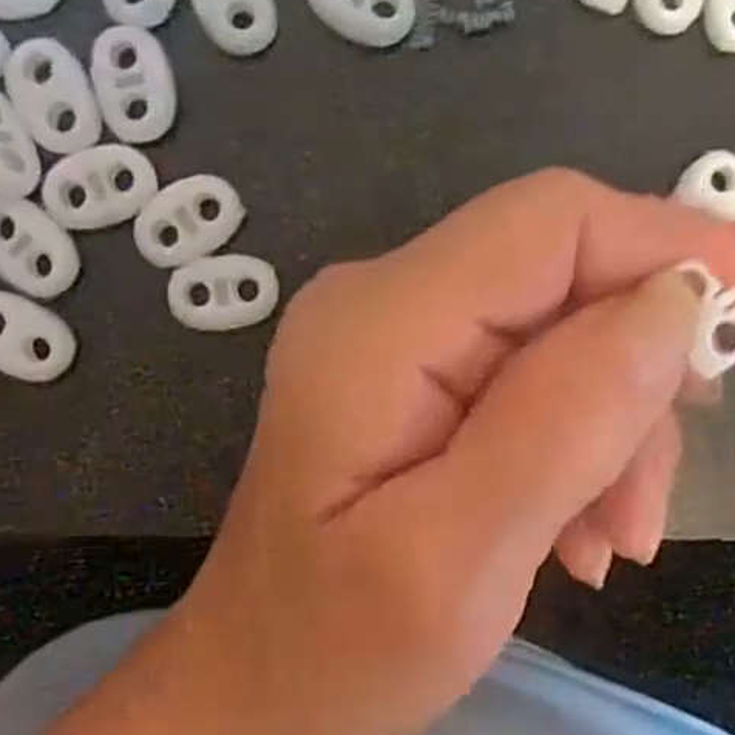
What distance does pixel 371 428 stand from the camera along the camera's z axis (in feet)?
0.418

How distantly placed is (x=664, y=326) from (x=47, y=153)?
13.2 centimetres

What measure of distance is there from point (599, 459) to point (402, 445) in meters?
0.029

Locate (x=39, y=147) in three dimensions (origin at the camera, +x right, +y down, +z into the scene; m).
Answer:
(-0.066, -0.044, 0.194)

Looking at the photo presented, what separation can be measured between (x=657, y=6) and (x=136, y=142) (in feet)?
0.369

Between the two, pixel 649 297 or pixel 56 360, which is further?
pixel 56 360

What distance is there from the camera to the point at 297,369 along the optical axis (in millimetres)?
134

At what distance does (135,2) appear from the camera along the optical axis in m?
0.193

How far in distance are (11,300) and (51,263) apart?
11 mm

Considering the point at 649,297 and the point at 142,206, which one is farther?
the point at 142,206

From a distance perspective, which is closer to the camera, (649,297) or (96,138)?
(649,297)

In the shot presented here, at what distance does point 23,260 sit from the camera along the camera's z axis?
194mm

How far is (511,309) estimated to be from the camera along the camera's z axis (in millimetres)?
134

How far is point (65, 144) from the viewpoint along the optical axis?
19.4 cm

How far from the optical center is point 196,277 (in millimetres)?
194

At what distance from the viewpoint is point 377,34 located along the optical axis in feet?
0.637

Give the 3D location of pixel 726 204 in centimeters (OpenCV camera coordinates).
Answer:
(7.8, -3.5, 19.1)

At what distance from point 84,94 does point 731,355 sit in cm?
13.7

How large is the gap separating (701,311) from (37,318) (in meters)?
0.134

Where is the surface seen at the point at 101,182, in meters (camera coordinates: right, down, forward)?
(-0.054, -0.037, 0.194)

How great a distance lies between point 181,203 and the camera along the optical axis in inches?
7.62
